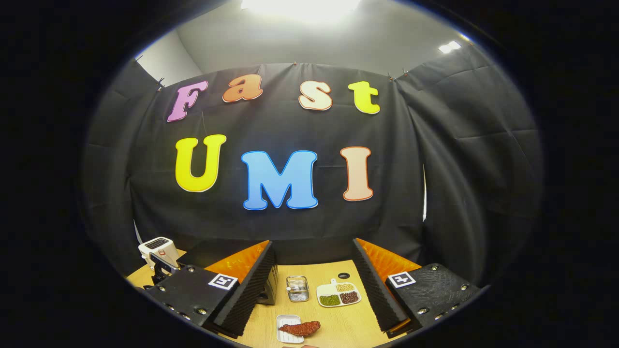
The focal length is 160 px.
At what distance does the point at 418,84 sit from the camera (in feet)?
2.104

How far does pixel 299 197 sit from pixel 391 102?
0.886 meters

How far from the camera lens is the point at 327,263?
2.182 ft

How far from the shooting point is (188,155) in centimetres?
59.7

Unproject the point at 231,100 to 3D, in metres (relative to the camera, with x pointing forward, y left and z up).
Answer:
(0.652, 0.422, 0.469)

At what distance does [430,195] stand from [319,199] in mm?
596

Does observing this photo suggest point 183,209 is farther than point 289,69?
No

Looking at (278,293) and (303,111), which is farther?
(303,111)

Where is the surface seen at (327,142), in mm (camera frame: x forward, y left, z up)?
(729, -79, 191)

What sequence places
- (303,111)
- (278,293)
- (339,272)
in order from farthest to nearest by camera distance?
(303,111) > (339,272) > (278,293)

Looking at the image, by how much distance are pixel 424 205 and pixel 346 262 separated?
549mm

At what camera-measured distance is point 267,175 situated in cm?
67.6

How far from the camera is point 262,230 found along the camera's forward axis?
656mm

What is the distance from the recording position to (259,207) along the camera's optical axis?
0.662 meters

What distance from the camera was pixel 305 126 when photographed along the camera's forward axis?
2.347 feet

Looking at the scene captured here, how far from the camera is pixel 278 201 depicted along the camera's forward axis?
67.9cm

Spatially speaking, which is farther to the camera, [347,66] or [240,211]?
[347,66]

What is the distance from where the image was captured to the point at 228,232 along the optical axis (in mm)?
625

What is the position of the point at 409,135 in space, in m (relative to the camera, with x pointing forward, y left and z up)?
(0.741, -0.578, 0.279)

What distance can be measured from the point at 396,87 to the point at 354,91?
369 millimetres

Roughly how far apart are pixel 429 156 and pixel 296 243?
861 millimetres

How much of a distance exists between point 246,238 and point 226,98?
32.64 inches

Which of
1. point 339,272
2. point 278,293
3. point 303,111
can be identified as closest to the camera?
point 278,293
